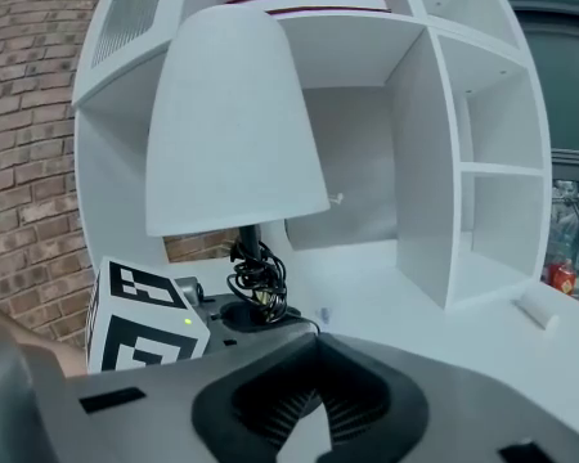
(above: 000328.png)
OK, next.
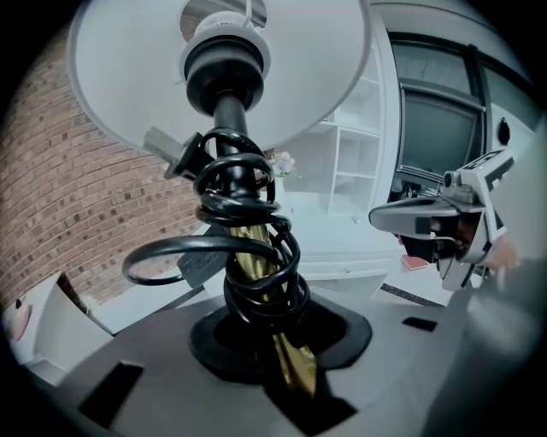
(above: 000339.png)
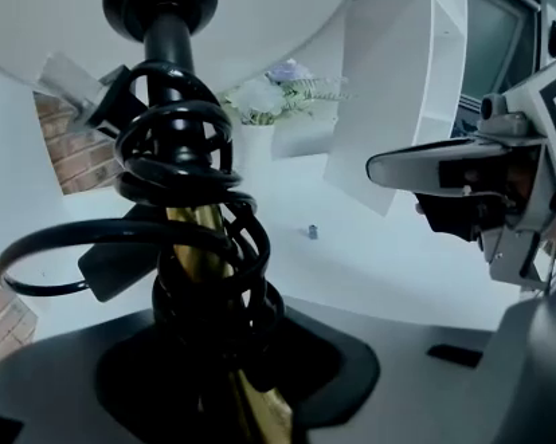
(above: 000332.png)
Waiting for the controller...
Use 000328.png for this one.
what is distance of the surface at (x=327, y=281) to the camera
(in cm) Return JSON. {"estimate_cm": 47.3}
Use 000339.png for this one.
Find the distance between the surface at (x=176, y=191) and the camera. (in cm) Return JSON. {"estimate_cm": 73.3}
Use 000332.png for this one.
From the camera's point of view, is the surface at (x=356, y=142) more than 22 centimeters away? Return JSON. {"estimate": true}
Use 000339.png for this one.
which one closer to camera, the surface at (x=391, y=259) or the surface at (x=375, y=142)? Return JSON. {"estimate": "surface at (x=391, y=259)"}
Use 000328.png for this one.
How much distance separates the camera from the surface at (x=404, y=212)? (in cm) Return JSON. {"estimate_cm": 41.0}
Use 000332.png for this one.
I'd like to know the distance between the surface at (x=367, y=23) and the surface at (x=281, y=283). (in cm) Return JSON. {"estimate_cm": 57.1}
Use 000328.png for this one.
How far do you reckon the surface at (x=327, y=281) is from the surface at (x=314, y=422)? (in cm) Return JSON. {"estimate_cm": 33.9}
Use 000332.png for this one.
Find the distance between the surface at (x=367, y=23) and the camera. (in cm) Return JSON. {"estimate_cm": 32.9}
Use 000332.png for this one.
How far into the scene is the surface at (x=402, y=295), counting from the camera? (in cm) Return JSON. {"estimate_cm": 32.0}
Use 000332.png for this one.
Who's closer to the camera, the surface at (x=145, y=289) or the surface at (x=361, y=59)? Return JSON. {"estimate": "surface at (x=145, y=289)"}
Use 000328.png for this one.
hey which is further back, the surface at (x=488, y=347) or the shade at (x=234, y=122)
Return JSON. {"estimate": "surface at (x=488, y=347)"}
